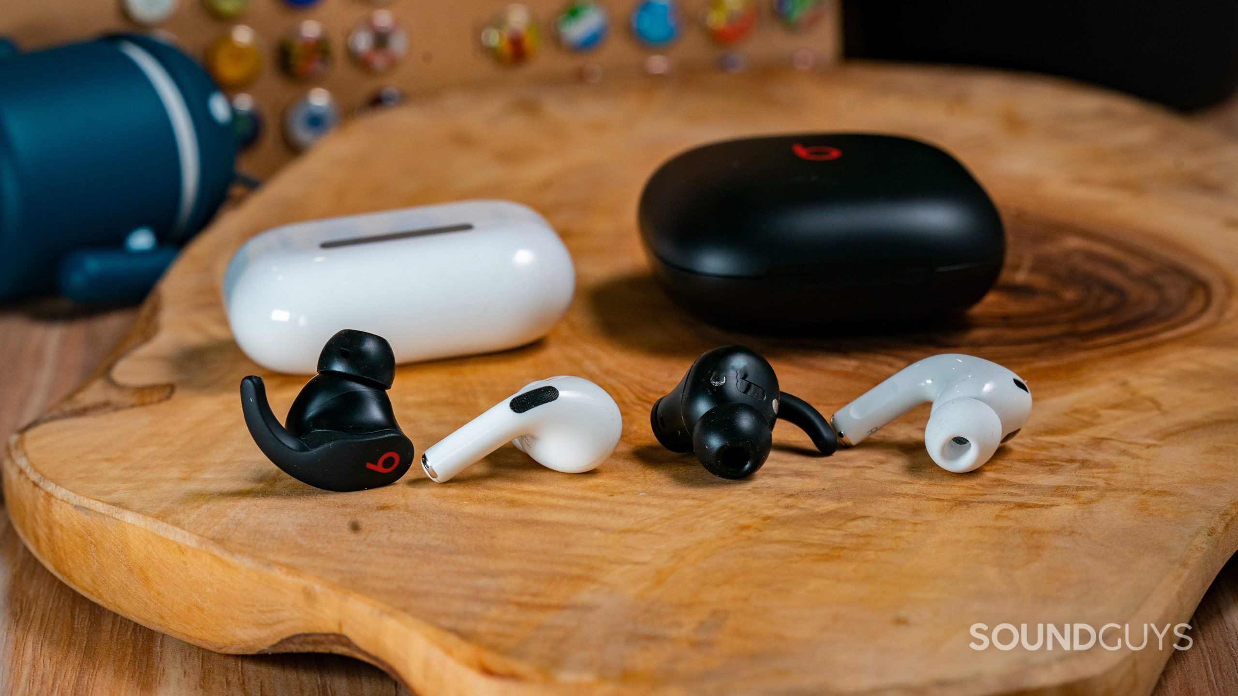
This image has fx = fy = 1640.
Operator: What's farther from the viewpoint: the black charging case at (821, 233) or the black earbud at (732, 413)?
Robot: The black charging case
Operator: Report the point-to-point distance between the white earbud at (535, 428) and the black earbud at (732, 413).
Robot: 3.0 cm
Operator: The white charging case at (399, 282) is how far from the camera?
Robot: 27.9 cm
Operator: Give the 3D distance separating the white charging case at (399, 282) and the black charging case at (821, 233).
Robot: 7.3 cm
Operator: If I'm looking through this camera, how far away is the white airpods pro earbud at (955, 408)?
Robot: 24.9 cm
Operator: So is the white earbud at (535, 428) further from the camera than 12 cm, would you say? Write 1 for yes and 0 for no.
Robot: 1
